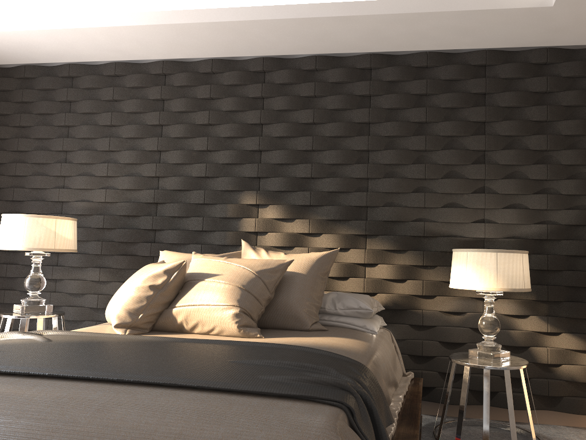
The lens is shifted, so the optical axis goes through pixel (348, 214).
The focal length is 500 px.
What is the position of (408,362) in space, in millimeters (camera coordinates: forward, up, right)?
(3378, -988, 405)

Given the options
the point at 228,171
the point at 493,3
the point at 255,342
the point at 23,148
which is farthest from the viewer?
the point at 23,148

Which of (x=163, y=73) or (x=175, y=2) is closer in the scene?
(x=175, y=2)

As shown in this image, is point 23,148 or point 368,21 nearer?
point 368,21

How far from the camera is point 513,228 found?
11.0 feet

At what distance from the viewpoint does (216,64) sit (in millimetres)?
3782

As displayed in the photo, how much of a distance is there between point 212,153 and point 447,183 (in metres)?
1.74

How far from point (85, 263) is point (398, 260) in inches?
92.7

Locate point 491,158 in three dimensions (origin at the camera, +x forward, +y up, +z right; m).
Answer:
(3.43, 0.38, 0.98)

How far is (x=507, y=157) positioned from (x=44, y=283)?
319cm

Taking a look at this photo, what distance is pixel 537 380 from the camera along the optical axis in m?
3.23

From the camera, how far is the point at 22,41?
3612 millimetres

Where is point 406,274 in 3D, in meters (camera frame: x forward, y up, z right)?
(3.42, -0.40, 0.40)

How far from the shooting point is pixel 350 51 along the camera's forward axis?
11.8 feet

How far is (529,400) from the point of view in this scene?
3229 millimetres

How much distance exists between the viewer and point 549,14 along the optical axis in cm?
297

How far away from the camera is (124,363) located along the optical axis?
1790 millimetres

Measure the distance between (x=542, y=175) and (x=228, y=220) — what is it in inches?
87.2

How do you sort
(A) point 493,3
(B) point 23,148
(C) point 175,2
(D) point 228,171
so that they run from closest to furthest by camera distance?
(A) point 493,3 < (C) point 175,2 < (D) point 228,171 < (B) point 23,148

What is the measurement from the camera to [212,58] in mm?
3887

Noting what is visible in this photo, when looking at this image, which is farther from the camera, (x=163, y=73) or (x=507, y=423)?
(x=163, y=73)

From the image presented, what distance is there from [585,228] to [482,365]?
1226 mm

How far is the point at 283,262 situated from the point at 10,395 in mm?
1433
